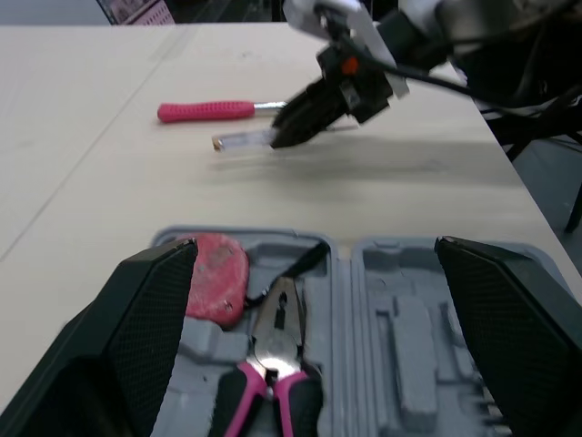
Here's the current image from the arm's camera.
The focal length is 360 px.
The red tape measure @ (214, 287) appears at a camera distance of 214 millimetres.
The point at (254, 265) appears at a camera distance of 236 millimetres.
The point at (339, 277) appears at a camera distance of 219 millimetres.
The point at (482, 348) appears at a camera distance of 79 millimetres.
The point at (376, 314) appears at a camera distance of 205 millimetres.
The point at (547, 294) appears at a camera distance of 64 millimetres.
